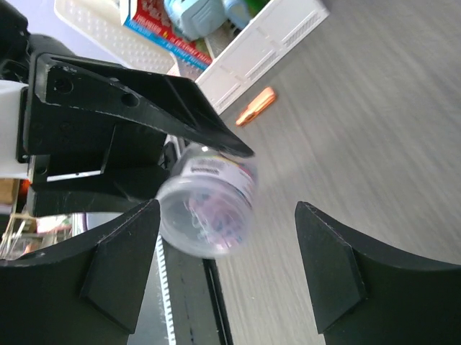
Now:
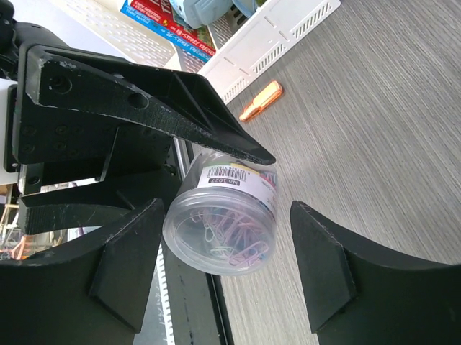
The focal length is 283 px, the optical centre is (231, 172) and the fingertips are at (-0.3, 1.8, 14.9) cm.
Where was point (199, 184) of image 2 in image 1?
[183, 173]
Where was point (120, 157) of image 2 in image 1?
[118, 152]
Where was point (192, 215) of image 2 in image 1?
[177, 200]
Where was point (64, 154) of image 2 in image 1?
[68, 147]
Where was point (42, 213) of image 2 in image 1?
[48, 199]
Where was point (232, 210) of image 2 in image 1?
[212, 196]
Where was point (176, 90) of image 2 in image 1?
[166, 91]
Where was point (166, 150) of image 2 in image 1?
[160, 147]
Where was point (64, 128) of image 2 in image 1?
[67, 124]
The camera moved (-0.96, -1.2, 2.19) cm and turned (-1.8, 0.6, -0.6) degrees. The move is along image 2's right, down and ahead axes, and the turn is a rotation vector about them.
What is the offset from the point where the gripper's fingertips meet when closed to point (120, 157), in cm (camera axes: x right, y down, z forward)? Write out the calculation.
Same point in image 1: (118, 152)
Lens distortion: small
Corrected for the turn = (118, 152) rotated by (1.8, -0.6, 0.6) degrees = (114, 142)
Disparity in y = 142 − 157 = -15 px
Pixels from centre = 142 − 172 = -30 px
Depth = (focal length × move down − pixels from centre × move ahead) ÷ disparity = (283 × (-1.2) − (-30) × 2.19) ÷ (-15) = (-339.6 − (-65.7)) ÷ (-15) = -273.9 ÷ (-15) = 18.3 cm
Right of the camera = (x − centre x) × depth ÷ focal length = (120 − 231) × 18.3 ÷ 283 = -7.2 cm
Down from the camera = (y − centre y) × depth ÷ focal length = (157 − 172) × 18.3 ÷ 283 = -1.0 cm
From the fingertips = (right, down, depth) − fingertips = (-7.2, -1.0, 18.3) − (-0.3, 1.8, 14.9) = (-6.9, -2.8, 3.4) cm
If I closed now, would that point be between the fingertips? no
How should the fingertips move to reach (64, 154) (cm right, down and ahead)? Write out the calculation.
Same point in image 1: (68, 147)
Lens distortion: small
Corrected for the turn = (68, 147) rotated by (1.8, -0.6, 0.6) degrees = (64, 136)
Disparity in y = 136 − 154 = -18 px
Pixels from centre = 136 − 172 = -36 px
Depth = (focal length × move down − pixels from centre × move ahead) ÷ disparity = (283 × (-1.2) − (-36) × 2.19) ÷ (-18) = (-339.6 − (-78.84)) ÷ (-18) = -260.76 ÷ (-18) = 14.5 cm
Right of the camera = (x − centre x) × depth ÷ focal length = (64 − 231) × 14.5 ÷ 283 = -8.6 cm
Down from the camera = (y − centre y) × depth ÷ focal length = (154 − 172) × 14.5 ÷ 283 = -0.9 cm
From the fingertips = (right, down, depth) − fingertips = (-8.6, -0.9, 14.5) − (-0.3, 1.8, 14.9) = (-8.3, -2.7, -0.4) cm
If I closed now, would that point be between the fingertips? no
